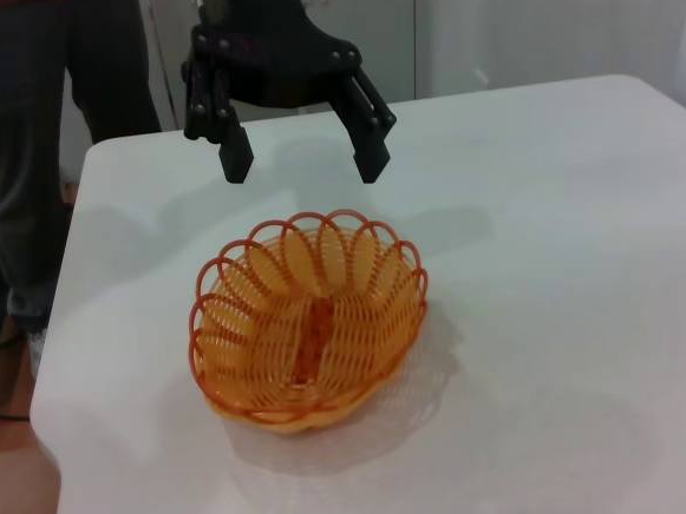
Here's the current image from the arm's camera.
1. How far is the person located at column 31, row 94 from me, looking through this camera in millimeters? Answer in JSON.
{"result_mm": 1013}
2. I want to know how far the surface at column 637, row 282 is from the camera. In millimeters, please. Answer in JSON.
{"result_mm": 513}
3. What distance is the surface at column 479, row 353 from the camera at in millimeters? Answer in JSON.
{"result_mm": 457}
